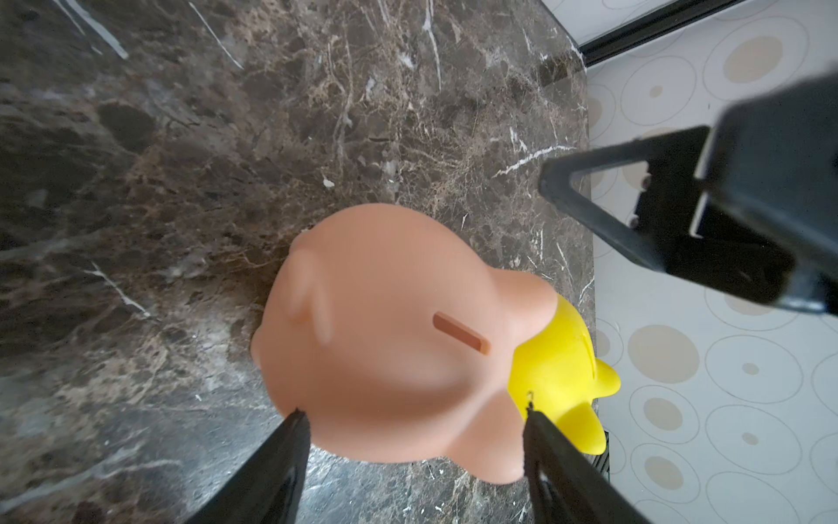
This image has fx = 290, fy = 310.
**What distance is the yellow pig located at (557,363) from the robot's fingertips?
[1] 7.0 centimeters [2] 13.0 centimeters [3] 23.9 centimeters**
2

